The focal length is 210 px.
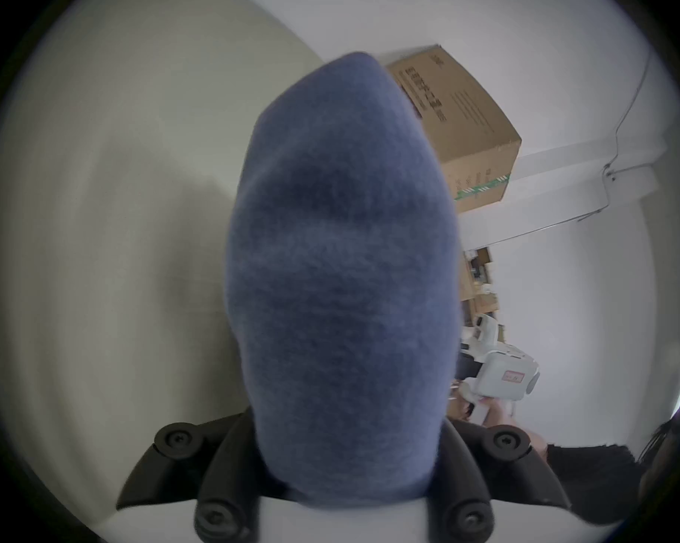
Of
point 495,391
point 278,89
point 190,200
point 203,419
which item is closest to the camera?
point 203,419

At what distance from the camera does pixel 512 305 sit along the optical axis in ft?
8.168

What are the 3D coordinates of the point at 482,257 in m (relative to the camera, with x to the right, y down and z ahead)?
(2.051, -0.202, 2.603)

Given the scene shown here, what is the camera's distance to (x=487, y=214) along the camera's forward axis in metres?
2.561

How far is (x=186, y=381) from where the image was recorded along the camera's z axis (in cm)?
10.4

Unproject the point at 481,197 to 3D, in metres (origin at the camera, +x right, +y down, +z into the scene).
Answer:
(0.649, -0.339, 0.793)

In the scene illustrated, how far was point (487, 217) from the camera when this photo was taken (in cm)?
257.2

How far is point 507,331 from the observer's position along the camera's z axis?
8.223ft

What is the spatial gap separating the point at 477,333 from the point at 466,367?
69mm

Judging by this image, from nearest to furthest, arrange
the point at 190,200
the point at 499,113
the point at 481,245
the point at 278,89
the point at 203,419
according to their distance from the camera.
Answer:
the point at 203,419
the point at 190,200
the point at 278,89
the point at 499,113
the point at 481,245

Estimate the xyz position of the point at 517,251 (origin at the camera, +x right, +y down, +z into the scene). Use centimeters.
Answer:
(269.7, -29.9, 246.0)

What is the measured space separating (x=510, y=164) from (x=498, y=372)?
2.343 ft

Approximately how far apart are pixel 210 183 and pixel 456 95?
82.2 cm

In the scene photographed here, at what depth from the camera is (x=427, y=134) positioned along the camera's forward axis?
56.1 cm

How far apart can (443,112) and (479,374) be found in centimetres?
76.0

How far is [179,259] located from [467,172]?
781mm

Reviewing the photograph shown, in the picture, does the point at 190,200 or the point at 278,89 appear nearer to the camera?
the point at 190,200

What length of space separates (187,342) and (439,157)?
71.8 centimetres

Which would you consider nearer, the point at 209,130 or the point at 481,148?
the point at 209,130

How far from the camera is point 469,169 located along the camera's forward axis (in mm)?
561

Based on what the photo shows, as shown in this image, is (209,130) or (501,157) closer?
(209,130)

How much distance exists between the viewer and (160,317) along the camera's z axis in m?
0.102

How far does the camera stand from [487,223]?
257.9 cm
